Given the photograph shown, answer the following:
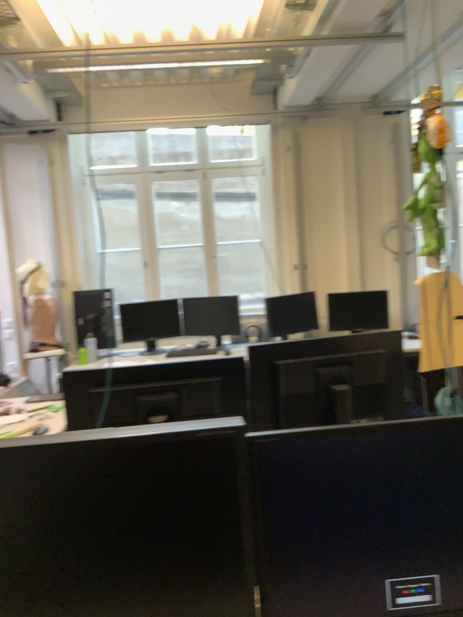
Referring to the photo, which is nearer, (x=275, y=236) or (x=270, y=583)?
(x=270, y=583)

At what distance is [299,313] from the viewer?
456 centimetres

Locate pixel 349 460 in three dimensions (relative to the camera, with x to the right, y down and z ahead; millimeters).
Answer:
(210, 275, 930)

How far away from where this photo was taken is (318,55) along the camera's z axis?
343 cm

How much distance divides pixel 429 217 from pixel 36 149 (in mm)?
4077

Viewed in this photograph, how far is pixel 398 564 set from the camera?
93 centimetres

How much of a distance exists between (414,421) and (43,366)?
13.2ft

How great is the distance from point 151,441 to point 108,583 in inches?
9.6

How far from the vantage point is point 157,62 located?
342cm

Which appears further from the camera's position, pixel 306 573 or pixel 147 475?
pixel 306 573

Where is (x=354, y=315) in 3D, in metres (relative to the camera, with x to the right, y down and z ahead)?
(1.11, 0.08, 4.73)

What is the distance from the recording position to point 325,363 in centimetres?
166

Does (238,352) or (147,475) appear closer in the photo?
(147,475)

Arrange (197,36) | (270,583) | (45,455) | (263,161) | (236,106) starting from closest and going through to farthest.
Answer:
(45,455) → (270,583) → (197,36) → (236,106) → (263,161)

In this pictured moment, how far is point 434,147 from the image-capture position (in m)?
1.53

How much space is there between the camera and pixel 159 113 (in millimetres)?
4680

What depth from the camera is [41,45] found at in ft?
10.1

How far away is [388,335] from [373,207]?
3502mm

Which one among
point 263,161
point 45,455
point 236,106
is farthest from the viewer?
point 263,161

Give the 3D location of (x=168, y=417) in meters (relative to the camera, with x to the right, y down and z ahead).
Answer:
(-0.19, 0.32, 1.53)

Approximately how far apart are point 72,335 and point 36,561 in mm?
3986

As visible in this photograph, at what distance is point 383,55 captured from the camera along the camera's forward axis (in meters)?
3.68

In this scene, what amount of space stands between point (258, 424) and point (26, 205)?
149 inches
